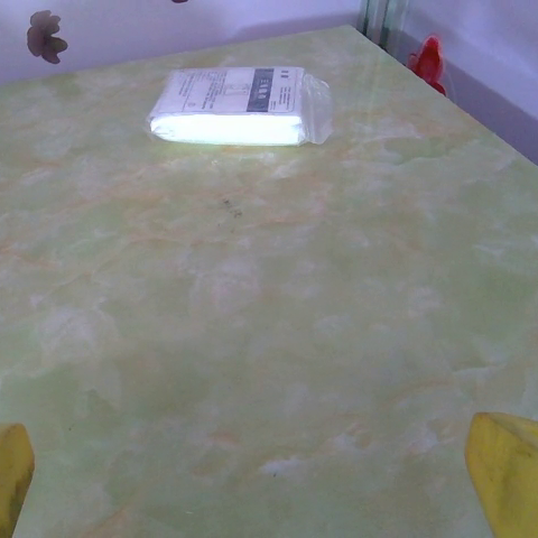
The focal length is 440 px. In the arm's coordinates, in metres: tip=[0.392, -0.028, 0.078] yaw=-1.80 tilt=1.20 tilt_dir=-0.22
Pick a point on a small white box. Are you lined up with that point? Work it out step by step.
Small white box: pixel (237, 107)
Going straight down, the gripper lands at: (257, 525)
Gap right in the picture ~ -0.002 m
Gap up in the picture ~ 0.235 m
Picture right, in the arm's axes = (cos(yaw), sin(yaw)) = (cos(-1.80), sin(-1.80)) = (-0.227, -0.974)
Picture up, in the arm's axes = (-sin(yaw), cos(yaw)) = (0.974, -0.227)
Move = gap right * picture right + gap up * picture up = -0.002 * (-0.227, -0.974) + 0.235 * (0.974, -0.227) = (0.229, -0.051) m
New position = tip + move = (0.392, -0.028) + (0.229, -0.051) = (0.621, -0.079) m
Length of the move = sqrt(0.229**2 + (-0.051)**2) = 0.235 m
Lined up (within 0.02 m)? 0.235 >= 0.02, so no
